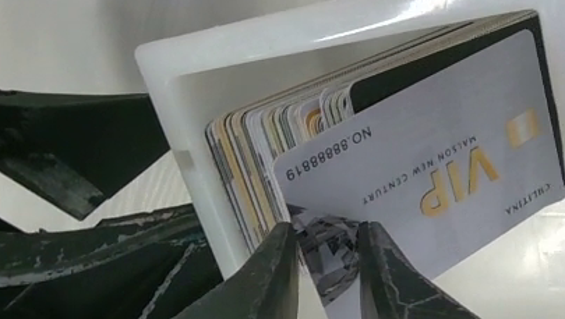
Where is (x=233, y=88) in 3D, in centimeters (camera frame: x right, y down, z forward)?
(-1.3, -2.0, 17.5)

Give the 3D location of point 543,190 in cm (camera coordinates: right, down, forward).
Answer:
(7.1, 0.8, 15.8)

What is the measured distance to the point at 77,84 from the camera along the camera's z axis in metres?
0.318

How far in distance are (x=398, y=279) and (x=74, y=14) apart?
0.244 m

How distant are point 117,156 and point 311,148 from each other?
143mm

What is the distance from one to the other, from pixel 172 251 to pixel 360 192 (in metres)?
0.073

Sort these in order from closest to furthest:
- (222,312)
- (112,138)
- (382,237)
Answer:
(222,312) → (382,237) → (112,138)

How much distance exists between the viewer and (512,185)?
0.512 ft

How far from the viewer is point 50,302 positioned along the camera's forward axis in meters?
0.178

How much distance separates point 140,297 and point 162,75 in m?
0.073

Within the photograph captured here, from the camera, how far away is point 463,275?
0.792 ft

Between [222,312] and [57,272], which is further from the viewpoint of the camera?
[57,272]

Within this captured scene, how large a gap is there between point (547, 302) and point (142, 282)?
0.152m

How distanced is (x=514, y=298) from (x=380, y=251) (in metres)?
0.143

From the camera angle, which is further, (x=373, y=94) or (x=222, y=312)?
(x=373, y=94)

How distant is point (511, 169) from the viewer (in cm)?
15.5

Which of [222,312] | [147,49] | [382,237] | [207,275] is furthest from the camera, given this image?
[207,275]

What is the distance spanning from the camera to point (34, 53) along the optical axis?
32.5 cm

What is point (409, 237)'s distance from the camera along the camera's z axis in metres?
0.154

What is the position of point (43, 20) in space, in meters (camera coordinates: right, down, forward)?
(-0.117, -0.069, 0.309)

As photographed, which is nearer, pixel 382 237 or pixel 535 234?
pixel 382 237

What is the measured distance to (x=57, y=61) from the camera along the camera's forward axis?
31.8 centimetres

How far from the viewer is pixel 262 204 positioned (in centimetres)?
17.1
